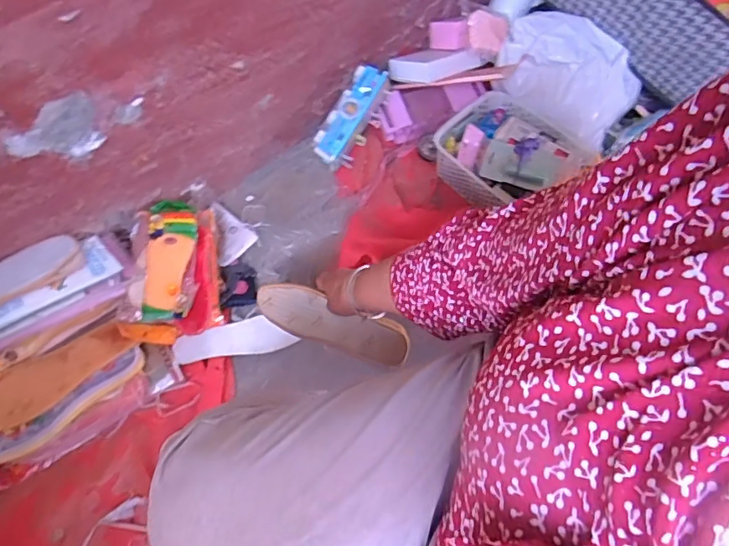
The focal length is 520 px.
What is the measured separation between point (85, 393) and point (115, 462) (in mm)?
119

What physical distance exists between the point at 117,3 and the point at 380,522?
62.2cm

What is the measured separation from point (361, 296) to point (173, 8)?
1.426 feet

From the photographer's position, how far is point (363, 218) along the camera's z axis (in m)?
0.945

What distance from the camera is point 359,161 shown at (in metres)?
1.008

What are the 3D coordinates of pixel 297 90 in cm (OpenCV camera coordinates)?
(-11.9, -32.1, 93.6)

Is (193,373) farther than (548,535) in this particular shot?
Yes

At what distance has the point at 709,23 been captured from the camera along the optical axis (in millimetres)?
829

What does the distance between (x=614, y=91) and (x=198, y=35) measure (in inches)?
29.37

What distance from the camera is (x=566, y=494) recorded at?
0.730ft

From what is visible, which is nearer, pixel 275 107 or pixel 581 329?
pixel 581 329

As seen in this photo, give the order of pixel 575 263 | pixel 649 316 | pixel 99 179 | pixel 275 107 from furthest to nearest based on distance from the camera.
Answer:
pixel 275 107, pixel 99 179, pixel 575 263, pixel 649 316

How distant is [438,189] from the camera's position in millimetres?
1028

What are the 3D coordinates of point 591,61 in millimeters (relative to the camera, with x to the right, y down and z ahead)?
(400, -372, 935)

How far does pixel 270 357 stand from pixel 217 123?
39.1 centimetres

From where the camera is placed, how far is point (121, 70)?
2.243 ft

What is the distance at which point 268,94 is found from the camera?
892mm

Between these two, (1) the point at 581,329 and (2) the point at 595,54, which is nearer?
(1) the point at 581,329

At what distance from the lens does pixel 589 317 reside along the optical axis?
0.789ft

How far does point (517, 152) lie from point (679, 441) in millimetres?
816

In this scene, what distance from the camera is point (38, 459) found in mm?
758

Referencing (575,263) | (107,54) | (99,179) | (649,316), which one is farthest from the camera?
(99,179)

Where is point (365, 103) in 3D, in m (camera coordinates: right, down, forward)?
(0.002, -0.299, 0.937)
